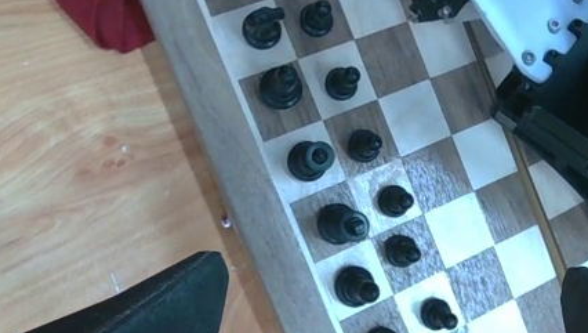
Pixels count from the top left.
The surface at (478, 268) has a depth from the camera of 29.4 cm.
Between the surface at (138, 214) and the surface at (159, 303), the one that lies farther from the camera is the surface at (138, 214).
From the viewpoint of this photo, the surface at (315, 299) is 28.2 cm away.
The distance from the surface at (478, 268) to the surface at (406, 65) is 10.9 cm.
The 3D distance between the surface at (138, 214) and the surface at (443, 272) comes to 15.1 cm.
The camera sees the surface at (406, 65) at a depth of 29.6 cm.
